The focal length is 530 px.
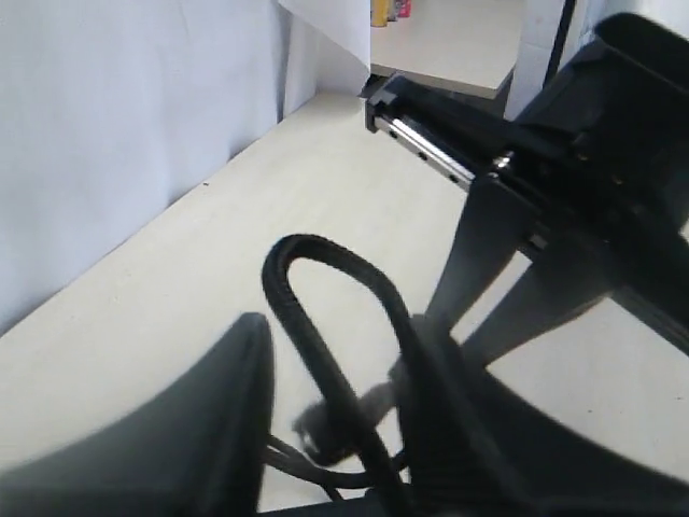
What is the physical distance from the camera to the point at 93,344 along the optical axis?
1.501ft

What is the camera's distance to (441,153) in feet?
0.592

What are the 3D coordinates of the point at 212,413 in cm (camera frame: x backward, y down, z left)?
(-7.3, 2.4, 1.8)

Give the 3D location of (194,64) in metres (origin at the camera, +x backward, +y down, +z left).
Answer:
(-0.635, -0.203, 0.176)

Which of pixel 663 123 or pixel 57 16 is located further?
pixel 57 16

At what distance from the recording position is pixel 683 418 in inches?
16.60

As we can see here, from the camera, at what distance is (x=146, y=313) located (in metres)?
0.492

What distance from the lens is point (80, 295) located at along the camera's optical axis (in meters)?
0.508

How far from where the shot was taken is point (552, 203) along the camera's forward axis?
0.169 meters

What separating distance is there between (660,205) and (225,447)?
151 millimetres

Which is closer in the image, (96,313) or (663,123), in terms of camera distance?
(663,123)

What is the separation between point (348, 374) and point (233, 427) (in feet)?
1.247

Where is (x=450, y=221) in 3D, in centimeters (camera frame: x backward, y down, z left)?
(-66.3, -1.7, -13.5)

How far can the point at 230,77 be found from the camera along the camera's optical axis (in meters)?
0.726

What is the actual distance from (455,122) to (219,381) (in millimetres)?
125

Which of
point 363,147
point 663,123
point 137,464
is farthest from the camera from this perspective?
point 363,147

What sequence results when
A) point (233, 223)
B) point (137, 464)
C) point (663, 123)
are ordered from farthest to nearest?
point (233, 223)
point (663, 123)
point (137, 464)

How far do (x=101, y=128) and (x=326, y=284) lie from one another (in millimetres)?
264

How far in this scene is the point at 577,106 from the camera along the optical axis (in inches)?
6.78

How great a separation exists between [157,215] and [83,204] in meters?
0.127

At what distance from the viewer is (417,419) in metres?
0.099

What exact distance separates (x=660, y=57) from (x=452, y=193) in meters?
0.564

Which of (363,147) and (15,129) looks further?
(363,147)
